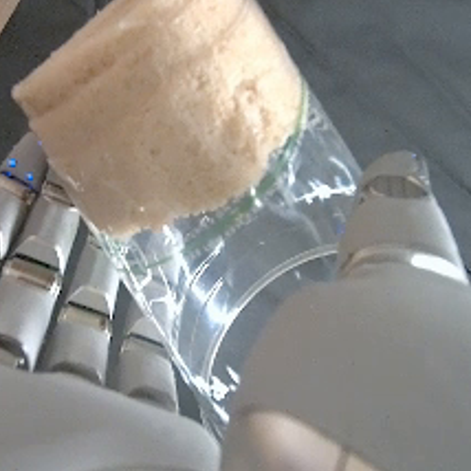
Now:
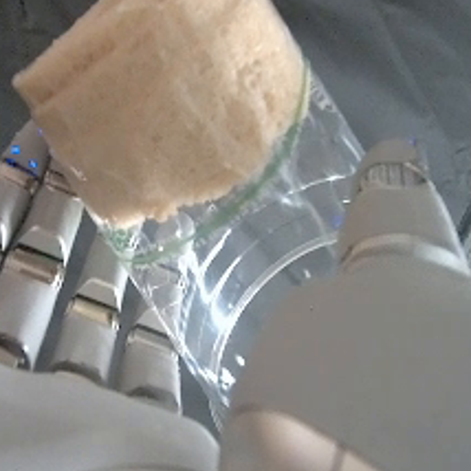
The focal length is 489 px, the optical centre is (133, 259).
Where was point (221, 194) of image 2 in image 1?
moved
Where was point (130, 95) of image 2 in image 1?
moved
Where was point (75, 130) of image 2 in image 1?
moved
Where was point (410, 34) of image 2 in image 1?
out of view
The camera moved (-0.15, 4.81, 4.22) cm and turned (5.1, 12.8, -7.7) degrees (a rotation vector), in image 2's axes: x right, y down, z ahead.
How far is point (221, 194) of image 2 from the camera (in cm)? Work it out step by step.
In image 1: it moved, so can't triangulate
Depth by eye ≈ 10.0 cm
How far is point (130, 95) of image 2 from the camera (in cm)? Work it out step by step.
In image 1: it moved, so can't triangulate
Depth by eye ≈ 9.6 cm
